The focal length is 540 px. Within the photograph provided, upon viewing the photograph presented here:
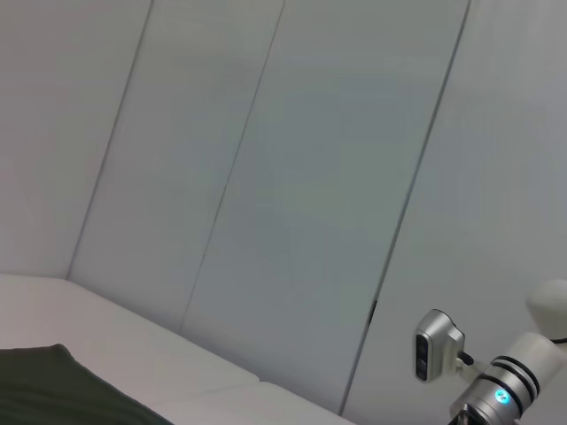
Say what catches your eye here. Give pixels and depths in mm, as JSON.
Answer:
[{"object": "shirt", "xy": [52, 390], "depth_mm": 630}]

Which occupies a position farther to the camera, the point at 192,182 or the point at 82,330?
the point at 192,182

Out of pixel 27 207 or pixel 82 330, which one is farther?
pixel 27 207

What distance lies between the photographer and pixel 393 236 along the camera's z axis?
35.58 inches

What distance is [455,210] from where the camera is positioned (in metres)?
0.867

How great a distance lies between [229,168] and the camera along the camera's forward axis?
3.515 ft

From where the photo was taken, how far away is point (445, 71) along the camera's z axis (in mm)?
913

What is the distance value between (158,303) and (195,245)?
0.141 metres

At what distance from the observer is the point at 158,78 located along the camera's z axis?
119.0cm

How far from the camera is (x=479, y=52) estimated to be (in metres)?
0.893

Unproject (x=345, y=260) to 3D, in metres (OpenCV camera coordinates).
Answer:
(0.117, 0.078, 0.934)

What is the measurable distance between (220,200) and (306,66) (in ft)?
1.010

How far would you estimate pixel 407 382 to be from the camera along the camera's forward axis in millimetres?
856

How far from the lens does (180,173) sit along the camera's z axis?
1122 mm

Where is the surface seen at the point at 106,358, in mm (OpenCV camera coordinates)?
(-253, 211, 806)

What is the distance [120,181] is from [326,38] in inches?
21.10

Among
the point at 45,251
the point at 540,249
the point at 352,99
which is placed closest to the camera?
the point at 540,249

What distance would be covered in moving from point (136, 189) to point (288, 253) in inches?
15.43
